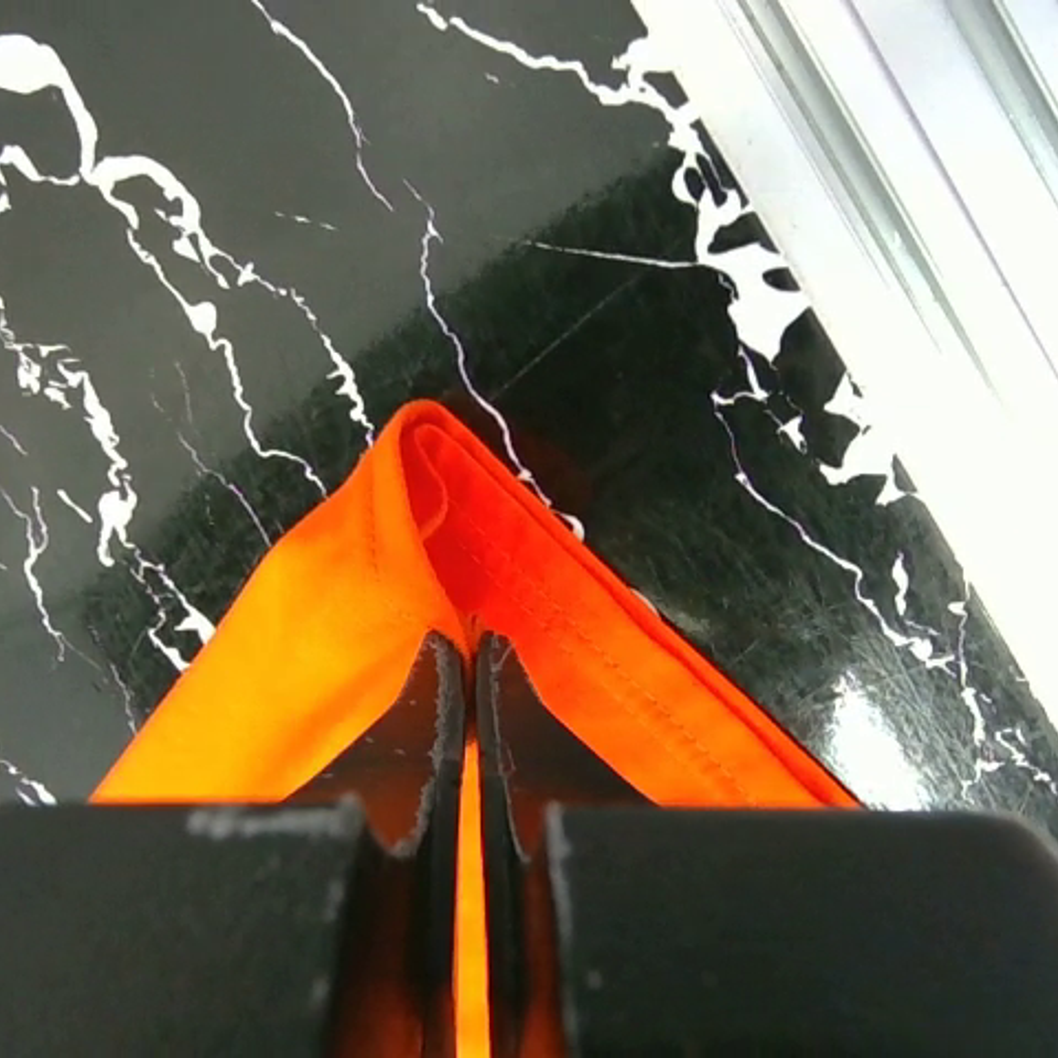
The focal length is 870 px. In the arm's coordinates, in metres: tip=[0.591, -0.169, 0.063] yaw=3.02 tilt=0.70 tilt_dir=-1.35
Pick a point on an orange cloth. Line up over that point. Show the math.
Orange cloth: at (430, 541)
Spot straight below the gripper: (521, 591)
Gap right in the picture ≈ -0.019 m
Gap up in the picture ≈ 0.011 m
Picture right, in the arm's axes = (cos(yaw), sin(yaw)) = (cos(3.02), sin(3.02)) = (-0.993, 0.121)
Picture up, in the arm's axes = (-sin(yaw), cos(yaw)) = (-0.121, -0.993)
Move = gap right × picture right + gap up × picture up = -0.019 × (-0.993, 0.121) + 0.011 × (-0.121, -0.993) = (0.018, -0.013) m
Goal = tip + move = (0.591, -0.169) + (0.018, -0.013) = (0.609, -0.182) m
Length of the move = √(0.018² + (-0.013)²) = 0.022 m
Lined up to begin with (within 0.02 m)? 0.022 ≥ 0.02, so no
